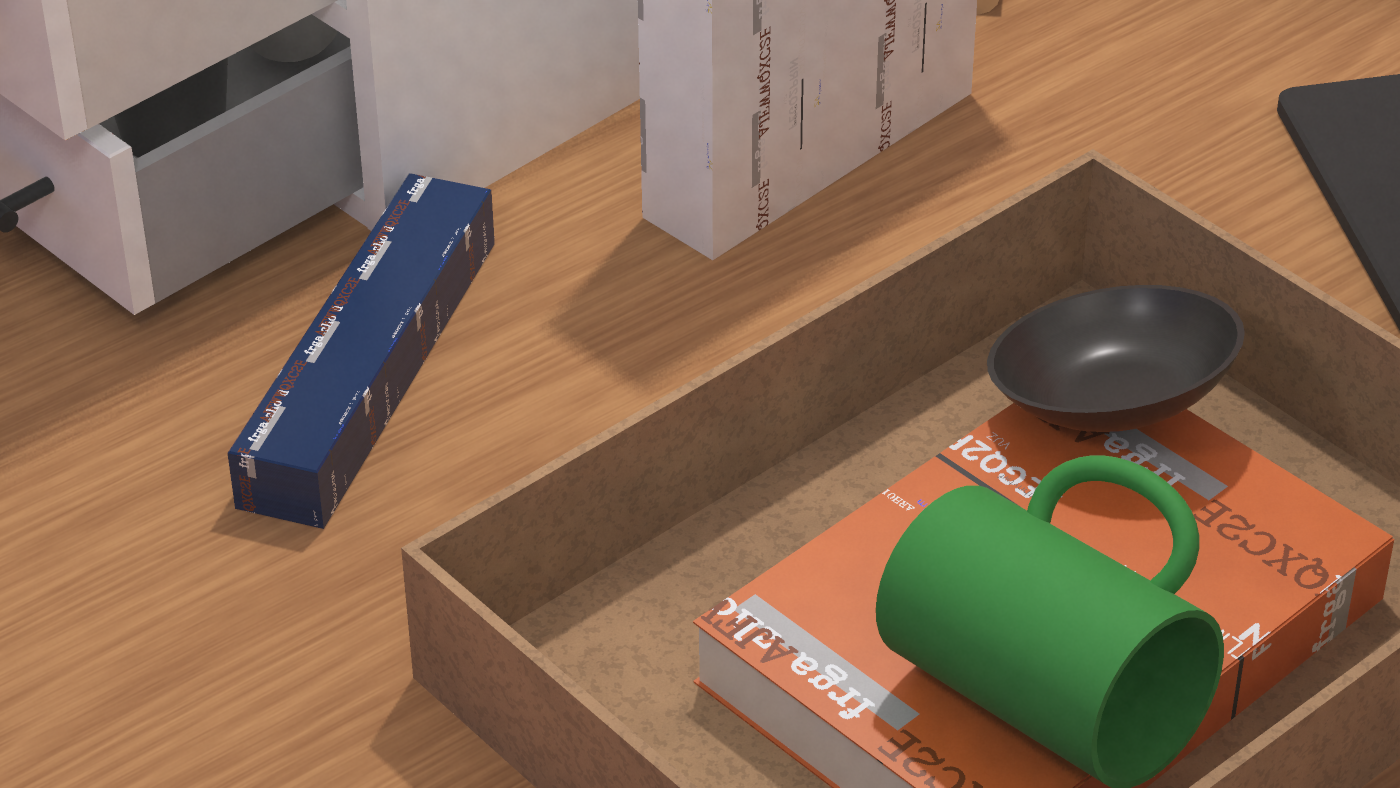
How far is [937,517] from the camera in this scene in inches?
48.71

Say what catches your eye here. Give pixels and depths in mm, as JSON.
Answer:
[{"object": "mug", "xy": [1057, 623], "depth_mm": 1189}]

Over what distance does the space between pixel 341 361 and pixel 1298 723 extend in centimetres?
46.6

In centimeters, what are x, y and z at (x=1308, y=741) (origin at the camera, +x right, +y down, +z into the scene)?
(23.2, 13.3, 122.3)

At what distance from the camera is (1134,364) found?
4.613ft

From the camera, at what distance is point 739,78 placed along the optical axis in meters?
1.481

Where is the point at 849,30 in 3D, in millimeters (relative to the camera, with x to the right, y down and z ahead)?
(71, -174, 1529)

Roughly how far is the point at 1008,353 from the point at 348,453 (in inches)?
11.54

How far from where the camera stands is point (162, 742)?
1304 mm

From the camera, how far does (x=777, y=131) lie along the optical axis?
5.001 ft

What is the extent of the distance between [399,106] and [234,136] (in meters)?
0.082

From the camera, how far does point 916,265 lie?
1418 mm

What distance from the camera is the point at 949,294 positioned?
144.8 centimetres

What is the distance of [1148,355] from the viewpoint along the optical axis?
140.9cm

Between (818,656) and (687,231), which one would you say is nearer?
(818,656)

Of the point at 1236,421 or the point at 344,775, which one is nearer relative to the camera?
the point at 344,775

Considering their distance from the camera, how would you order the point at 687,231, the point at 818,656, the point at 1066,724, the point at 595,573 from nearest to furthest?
1. the point at 1066,724
2. the point at 818,656
3. the point at 595,573
4. the point at 687,231

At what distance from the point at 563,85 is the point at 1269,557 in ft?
1.500
